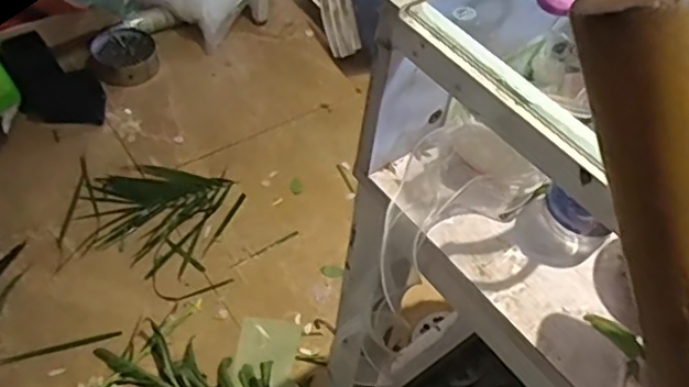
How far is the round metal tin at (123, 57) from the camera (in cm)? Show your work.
Endpoints: (87, 61), (159, 61)
True size ≈ 16.6 cm
Size in the image = 159 − 87 = 72 px
Focal length ≈ 640 px
Depth = focal length × true size / size in the image = 640 × 16.6 / 72 = 147.6 cm
